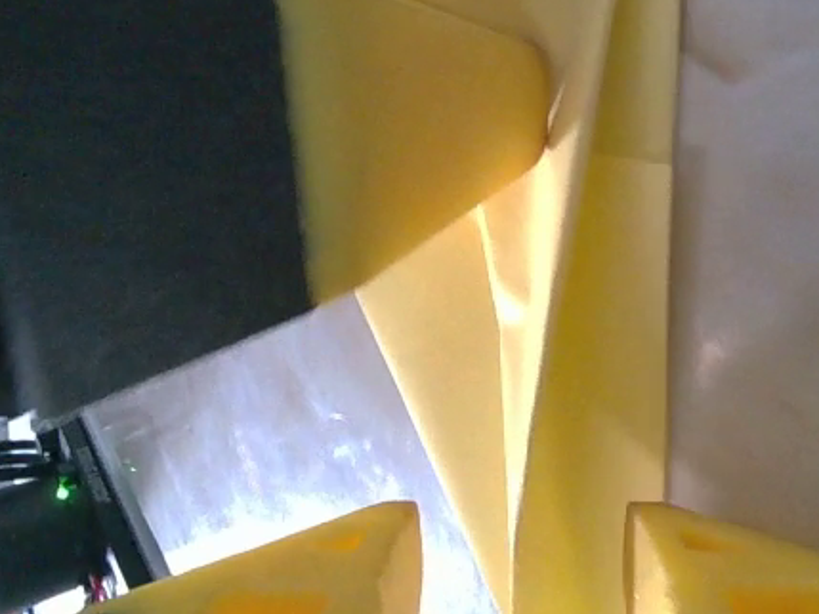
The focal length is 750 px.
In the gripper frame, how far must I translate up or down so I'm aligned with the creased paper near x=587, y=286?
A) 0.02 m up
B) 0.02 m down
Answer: A) 0.02 m up
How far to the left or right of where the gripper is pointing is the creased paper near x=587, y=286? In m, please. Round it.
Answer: 0.01 m right
